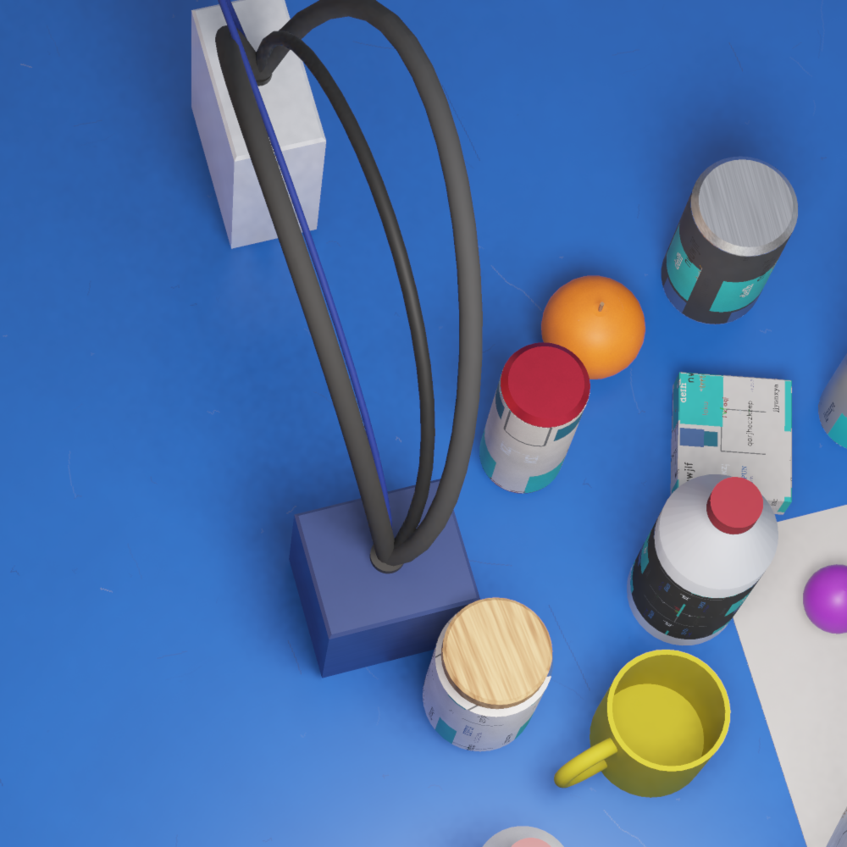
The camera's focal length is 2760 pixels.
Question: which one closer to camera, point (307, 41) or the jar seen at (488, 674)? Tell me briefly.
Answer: The jar seen at (488, 674) is closer to the camera.

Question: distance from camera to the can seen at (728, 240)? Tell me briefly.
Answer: Its depth is about 5.5 ft.

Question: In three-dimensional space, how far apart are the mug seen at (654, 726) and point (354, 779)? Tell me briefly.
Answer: My estimate is 0.6 ft.

